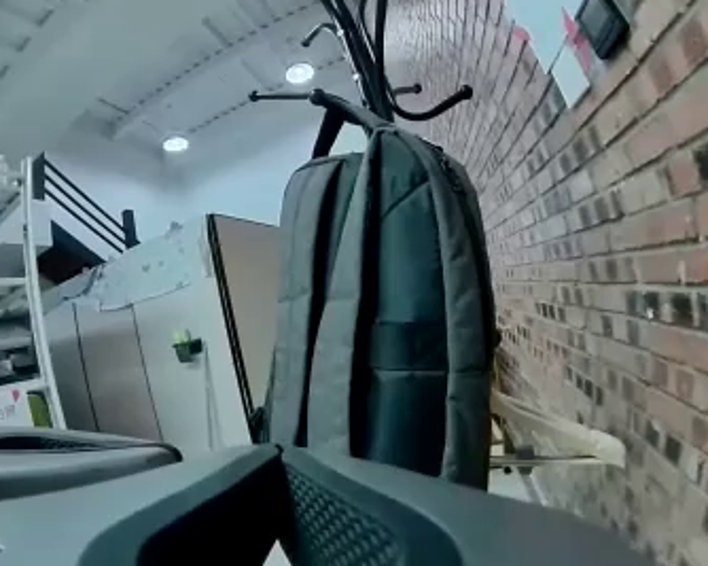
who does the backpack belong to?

can't tell from the photo

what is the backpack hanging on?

a black coat rack

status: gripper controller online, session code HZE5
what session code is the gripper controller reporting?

the session code is HZE5.

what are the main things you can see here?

a backpack, coat rack, brick wall, partitions, shelving and ceiling lights

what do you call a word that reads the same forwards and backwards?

it's called a palindrome.

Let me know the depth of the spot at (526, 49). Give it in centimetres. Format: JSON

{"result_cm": 61}

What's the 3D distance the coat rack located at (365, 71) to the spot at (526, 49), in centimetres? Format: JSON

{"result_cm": 46}

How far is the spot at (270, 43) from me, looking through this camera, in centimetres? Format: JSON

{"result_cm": 427}

